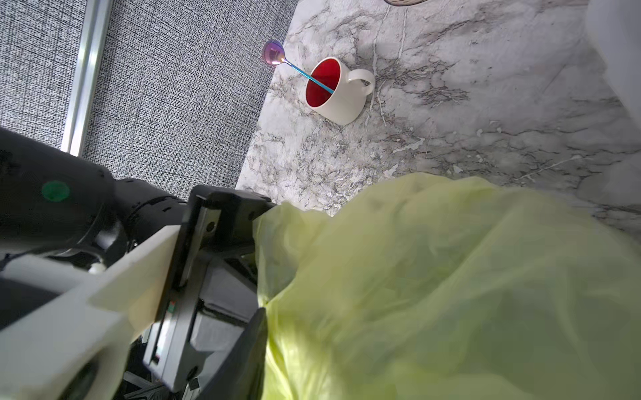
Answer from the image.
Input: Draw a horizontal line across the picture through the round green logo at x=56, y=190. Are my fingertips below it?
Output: Yes.
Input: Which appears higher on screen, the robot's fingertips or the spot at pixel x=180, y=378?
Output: The robot's fingertips are higher in the picture.
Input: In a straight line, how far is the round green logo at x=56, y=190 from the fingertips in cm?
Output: Looks like 14.6 cm.
